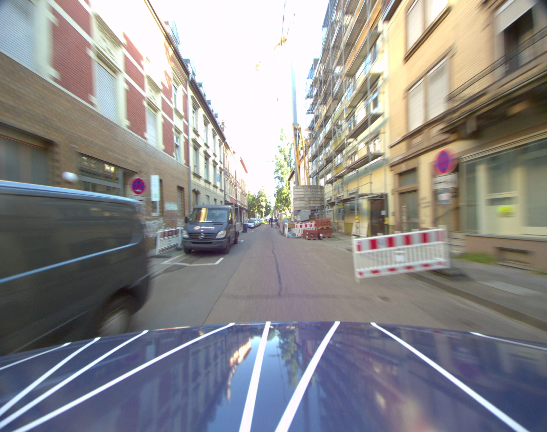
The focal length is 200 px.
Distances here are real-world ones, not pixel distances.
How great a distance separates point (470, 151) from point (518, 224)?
2352 mm

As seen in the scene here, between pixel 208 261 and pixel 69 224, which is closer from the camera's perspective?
pixel 69 224

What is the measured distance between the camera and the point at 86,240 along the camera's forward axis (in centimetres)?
206

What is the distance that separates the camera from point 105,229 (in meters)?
2.37

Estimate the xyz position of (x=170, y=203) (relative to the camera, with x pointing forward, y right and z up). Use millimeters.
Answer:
(11931, -6120, 712)

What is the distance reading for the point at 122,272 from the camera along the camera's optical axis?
8.11ft

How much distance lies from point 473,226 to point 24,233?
10.4m

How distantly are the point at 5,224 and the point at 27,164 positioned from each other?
5.89 meters

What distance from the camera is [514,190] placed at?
19.5 ft

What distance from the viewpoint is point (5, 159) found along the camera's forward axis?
4.67 metres

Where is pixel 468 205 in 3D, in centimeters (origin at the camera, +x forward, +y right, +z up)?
(713, 663, 35)

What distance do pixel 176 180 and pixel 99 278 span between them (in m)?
11.9

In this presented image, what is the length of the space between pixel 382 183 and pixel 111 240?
11815 millimetres

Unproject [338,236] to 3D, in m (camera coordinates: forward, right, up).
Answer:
(15.24, 4.75, -1.56)

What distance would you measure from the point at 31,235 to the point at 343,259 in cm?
817

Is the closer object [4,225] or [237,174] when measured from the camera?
[4,225]

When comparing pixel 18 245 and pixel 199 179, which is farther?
pixel 199 179

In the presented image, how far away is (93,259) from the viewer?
2.12m

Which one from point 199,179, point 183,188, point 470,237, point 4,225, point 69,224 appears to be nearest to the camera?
point 4,225

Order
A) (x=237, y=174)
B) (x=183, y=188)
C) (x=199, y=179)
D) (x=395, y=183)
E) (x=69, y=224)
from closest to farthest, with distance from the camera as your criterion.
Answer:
(x=69, y=224), (x=395, y=183), (x=183, y=188), (x=199, y=179), (x=237, y=174)

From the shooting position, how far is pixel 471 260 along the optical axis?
627 cm

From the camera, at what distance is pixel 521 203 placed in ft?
18.6

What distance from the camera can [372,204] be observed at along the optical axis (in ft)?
41.2
